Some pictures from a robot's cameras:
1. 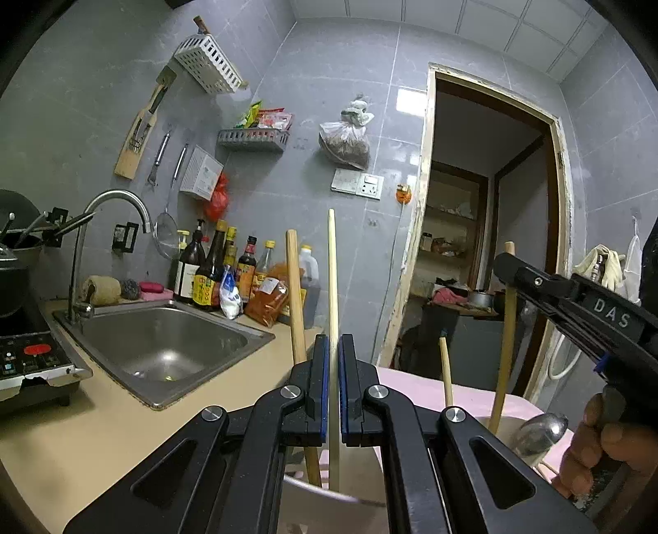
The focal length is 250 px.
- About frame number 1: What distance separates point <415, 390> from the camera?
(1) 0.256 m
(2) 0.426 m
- 2
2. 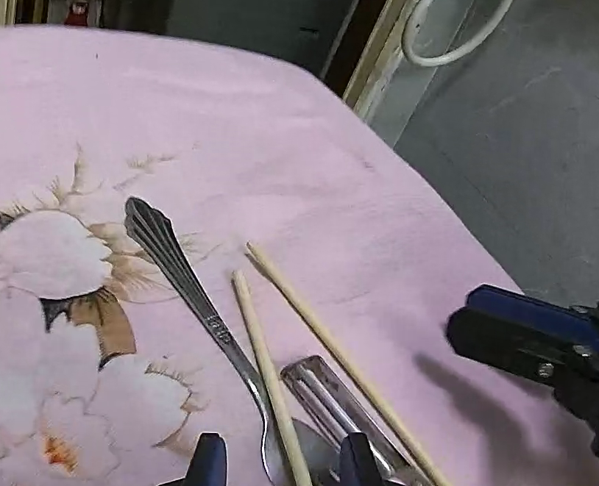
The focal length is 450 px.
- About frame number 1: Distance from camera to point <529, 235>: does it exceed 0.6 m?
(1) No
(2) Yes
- 2
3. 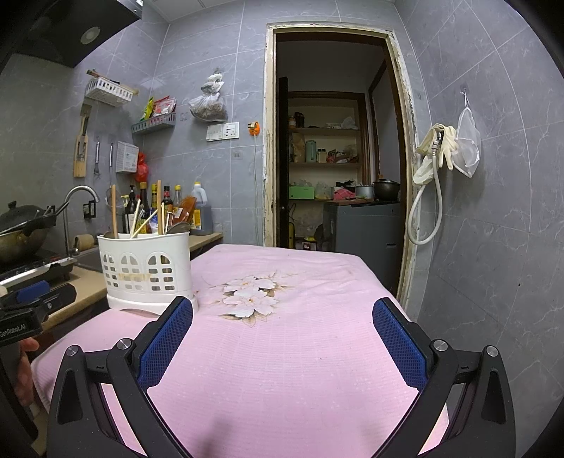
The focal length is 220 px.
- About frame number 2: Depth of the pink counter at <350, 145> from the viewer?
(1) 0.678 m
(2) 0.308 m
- 2
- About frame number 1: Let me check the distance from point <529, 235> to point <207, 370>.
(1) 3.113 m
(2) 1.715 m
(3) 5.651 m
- 2
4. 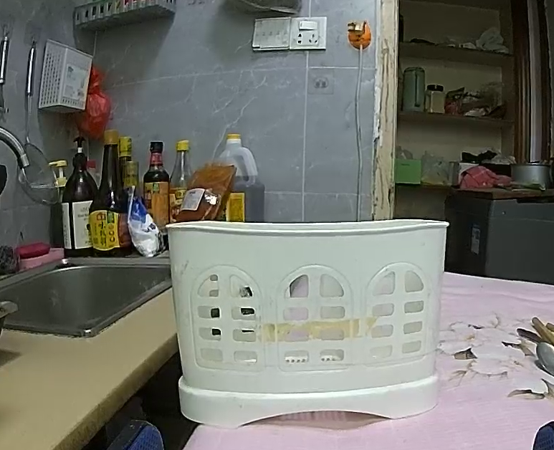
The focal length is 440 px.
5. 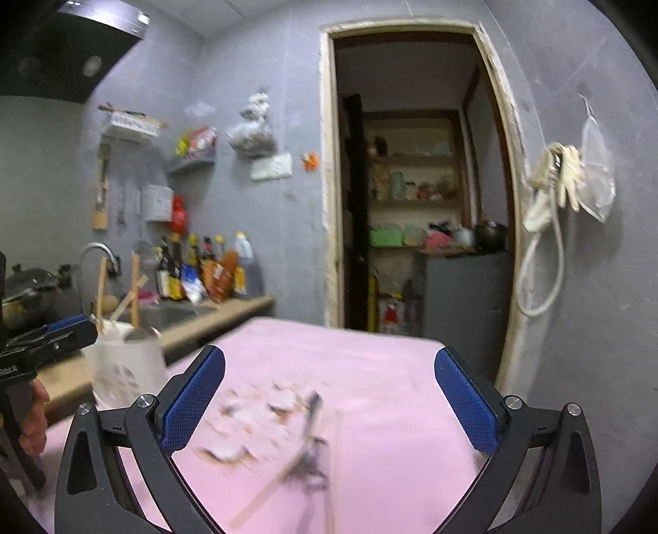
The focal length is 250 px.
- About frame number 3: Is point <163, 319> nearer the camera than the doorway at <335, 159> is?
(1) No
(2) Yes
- 2
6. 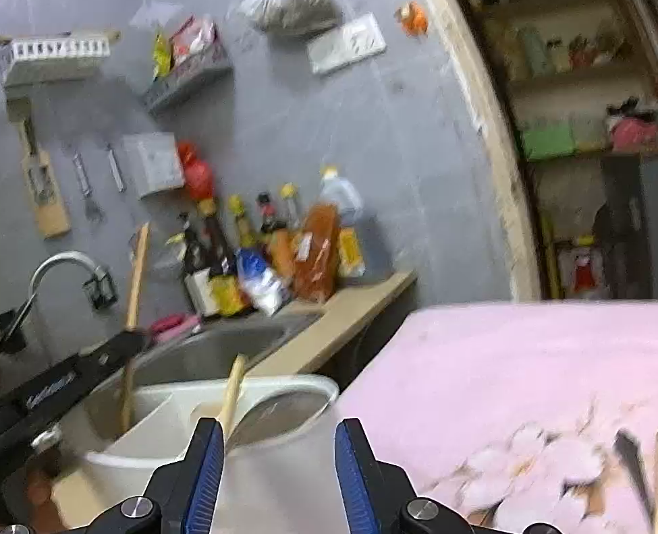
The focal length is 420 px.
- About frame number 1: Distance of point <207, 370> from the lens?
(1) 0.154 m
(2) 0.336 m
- 2
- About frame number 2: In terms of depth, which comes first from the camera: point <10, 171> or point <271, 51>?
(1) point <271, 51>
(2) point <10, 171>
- 2
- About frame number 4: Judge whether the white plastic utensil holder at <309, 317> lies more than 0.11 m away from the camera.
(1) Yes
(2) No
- 1
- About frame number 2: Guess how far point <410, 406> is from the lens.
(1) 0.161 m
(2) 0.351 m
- 1
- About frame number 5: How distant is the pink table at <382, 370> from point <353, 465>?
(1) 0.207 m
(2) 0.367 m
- 1
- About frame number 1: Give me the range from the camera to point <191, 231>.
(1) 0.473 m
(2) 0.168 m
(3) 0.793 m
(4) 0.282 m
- 3
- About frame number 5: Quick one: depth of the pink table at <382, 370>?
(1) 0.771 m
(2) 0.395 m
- 2
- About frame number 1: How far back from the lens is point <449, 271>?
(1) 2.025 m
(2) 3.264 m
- 1
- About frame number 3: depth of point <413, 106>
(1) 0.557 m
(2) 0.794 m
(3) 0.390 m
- 2
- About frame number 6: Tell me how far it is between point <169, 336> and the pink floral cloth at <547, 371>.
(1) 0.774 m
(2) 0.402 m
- 1
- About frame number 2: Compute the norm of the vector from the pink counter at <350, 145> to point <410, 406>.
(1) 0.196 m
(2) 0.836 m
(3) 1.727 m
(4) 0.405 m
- 1
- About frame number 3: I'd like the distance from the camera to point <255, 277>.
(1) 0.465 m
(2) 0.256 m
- 1
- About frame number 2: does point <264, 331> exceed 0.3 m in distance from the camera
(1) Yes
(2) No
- 2
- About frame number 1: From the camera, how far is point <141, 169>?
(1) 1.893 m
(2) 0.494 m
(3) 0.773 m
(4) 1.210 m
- 2
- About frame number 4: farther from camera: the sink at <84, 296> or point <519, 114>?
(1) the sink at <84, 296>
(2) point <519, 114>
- 2
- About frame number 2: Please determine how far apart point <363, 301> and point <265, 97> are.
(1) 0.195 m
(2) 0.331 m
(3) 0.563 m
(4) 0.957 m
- 1
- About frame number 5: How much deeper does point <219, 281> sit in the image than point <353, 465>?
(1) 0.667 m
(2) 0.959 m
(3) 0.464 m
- 1
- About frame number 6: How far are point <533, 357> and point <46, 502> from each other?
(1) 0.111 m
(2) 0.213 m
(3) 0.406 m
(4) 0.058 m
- 3
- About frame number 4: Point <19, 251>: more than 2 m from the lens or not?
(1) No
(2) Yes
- 1
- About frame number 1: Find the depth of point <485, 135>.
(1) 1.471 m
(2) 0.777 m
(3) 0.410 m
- 1
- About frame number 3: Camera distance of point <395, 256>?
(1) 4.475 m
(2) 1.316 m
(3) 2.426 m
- 2
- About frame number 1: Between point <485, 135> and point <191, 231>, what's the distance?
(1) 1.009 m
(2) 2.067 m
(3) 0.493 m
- 2
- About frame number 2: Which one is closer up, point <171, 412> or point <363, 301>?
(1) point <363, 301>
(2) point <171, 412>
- 2
